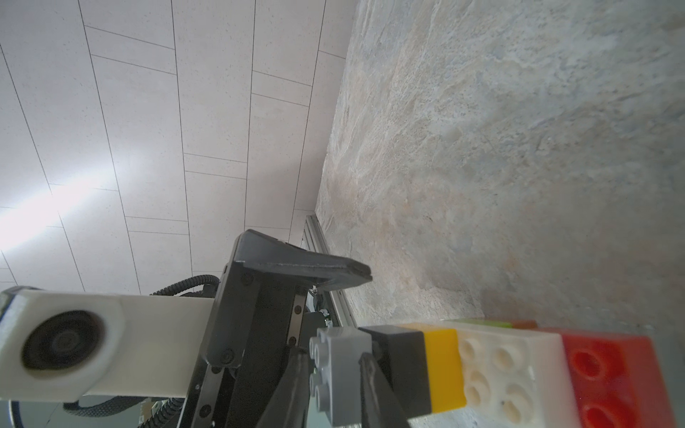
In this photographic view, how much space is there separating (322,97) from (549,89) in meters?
0.471

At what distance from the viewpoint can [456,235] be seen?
0.192 m

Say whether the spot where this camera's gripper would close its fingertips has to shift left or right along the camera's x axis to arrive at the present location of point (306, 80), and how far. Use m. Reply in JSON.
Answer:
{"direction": "left", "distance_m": 0.056}

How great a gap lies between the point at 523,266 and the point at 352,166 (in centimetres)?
29.5

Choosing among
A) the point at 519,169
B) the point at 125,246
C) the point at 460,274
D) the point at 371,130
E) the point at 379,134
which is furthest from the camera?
the point at 125,246

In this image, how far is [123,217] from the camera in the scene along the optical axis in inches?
22.58

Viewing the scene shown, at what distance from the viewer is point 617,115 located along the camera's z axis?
110mm

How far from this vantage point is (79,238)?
57.7 cm

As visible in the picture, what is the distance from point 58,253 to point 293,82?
0.682 m

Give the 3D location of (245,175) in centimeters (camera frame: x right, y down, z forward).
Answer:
(-21.2, -11.6, 58.7)

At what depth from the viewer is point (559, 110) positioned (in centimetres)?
13.0

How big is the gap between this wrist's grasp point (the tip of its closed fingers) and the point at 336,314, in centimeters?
32.4

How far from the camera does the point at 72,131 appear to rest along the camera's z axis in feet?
1.555

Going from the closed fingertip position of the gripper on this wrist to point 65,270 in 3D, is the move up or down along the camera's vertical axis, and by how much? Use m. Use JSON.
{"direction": "down", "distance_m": 0.051}

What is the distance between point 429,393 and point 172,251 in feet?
2.327

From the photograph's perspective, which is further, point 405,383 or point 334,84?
point 334,84

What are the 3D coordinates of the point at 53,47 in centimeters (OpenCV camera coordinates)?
(-48.0, -29.0, 41.6)

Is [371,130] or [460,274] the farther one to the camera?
[371,130]

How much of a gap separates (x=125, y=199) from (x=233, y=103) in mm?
327

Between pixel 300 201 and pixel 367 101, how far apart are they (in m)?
0.340

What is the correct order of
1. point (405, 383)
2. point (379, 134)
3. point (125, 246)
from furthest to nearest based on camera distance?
point (125, 246), point (379, 134), point (405, 383)

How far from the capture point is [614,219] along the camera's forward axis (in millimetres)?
109

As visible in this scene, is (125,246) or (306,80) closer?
(306,80)

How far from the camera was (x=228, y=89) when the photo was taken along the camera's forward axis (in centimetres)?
49.7

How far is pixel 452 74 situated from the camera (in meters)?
0.204

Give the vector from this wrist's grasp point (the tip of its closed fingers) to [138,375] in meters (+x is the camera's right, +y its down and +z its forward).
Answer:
(-0.101, 0.021, 0.029)

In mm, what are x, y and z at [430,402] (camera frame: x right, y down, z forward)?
(48, 79, 116)
